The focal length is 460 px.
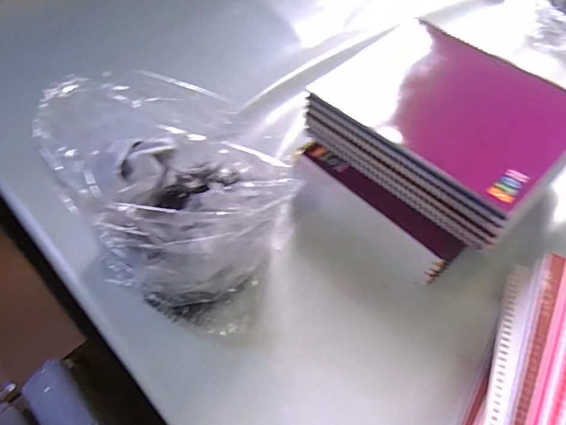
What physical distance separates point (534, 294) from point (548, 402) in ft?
0.343

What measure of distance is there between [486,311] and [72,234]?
45.8cm

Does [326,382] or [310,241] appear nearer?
[326,382]

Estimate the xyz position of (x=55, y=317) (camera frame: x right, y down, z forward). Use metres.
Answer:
(-0.474, 0.219, 0.960)

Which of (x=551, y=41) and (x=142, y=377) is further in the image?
(x=551, y=41)

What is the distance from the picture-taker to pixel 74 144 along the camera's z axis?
40.3cm

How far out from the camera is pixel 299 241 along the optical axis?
21.13 inches

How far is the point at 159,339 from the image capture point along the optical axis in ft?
1.521

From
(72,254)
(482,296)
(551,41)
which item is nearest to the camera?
(482,296)

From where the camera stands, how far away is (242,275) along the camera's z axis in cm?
47.3

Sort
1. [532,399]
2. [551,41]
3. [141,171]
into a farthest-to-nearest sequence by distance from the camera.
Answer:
[551,41] > [141,171] > [532,399]

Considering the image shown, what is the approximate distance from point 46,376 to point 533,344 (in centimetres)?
75.0

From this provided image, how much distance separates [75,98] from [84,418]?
58.4 cm

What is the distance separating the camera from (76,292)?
0.504 metres

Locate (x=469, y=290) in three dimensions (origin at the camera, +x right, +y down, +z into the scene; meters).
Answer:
(0.194, 0.081, 0.480)

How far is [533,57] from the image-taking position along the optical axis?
2.304ft

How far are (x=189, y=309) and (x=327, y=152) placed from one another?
239 millimetres

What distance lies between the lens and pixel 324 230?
53.4 cm

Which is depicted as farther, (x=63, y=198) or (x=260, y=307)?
(x=260, y=307)

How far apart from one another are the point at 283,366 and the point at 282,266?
4.36 inches

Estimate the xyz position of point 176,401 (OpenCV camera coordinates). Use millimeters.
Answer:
(-100, 178, 433)

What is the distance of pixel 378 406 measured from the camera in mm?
430

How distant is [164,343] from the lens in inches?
18.16
